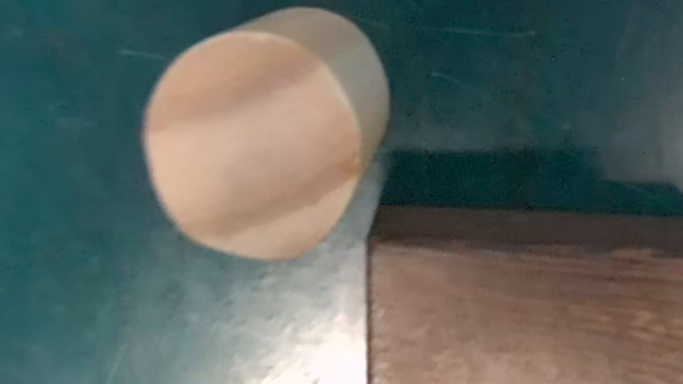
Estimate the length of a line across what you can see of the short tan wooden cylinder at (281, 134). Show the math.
True span ≈ 3.0 cm
Edge pixels: (162, 75), (362, 175)
Span in pixels = sqrt((362 - 162)^2 + (175 - 75)^2) = 224 px
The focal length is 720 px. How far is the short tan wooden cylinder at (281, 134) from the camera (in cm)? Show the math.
Depth = focal length * true span / span in pixels = 720 * 3.0 / 224 = 9.6 cm
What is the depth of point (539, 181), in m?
0.129
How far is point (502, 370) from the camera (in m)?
0.122
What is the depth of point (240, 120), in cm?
9.7
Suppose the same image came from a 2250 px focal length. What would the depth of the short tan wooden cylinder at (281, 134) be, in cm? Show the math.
Depth = focal length * true span / span in pixels = 2250 * 3.0 / 224 = 30.1 cm
